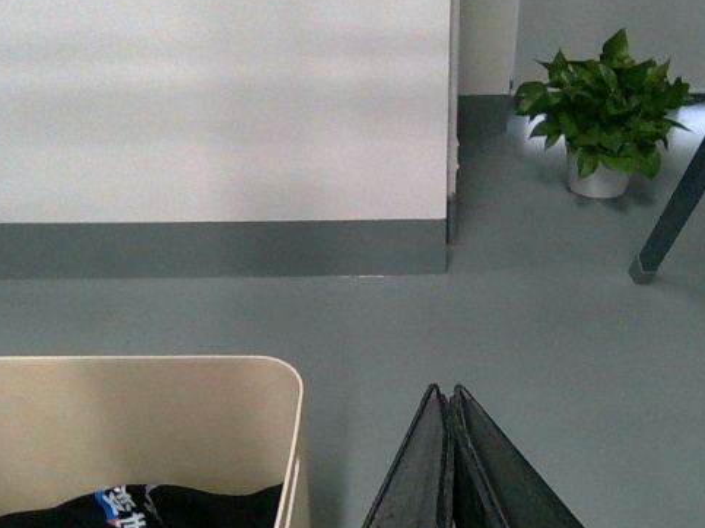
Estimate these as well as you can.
If I'm looking through this camera, how far away is the surface at column 634, row 274, in cm? No need to be exact. Number only. 106
If I'm looking through this camera, how far away is the surface at column 704, row 171, in cm? No need to be exact. Number only. 82
If I'm looking through this camera, how far away is the surface at column 116, row 457, in cm? No need to be exact. Number only. 63
If I'm looking through this camera, how far away is the surface at column 425, row 181, in cm? No need to be exact. Number only. 102
If I'm looking through this camera, how far away is the surface at column 447, row 372, in cm? No need to be exact. Number only. 87
If I'm looking through this camera, how far away is the surface at column 659, row 235, in cm? No need to be exact. Number only. 96
What distance is the surface at column 572, row 143 from the camera at, in cm? No need to be exact. Number only. 130
